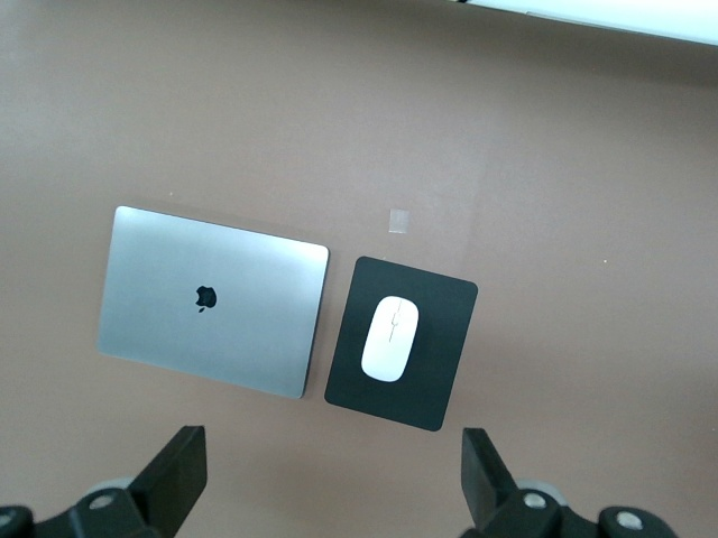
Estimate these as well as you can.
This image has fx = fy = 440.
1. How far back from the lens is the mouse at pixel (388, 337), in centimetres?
around 57.6 centimetres
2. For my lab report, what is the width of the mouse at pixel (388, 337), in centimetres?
around 5.9 centimetres
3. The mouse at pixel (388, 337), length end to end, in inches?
around 4.5 inches
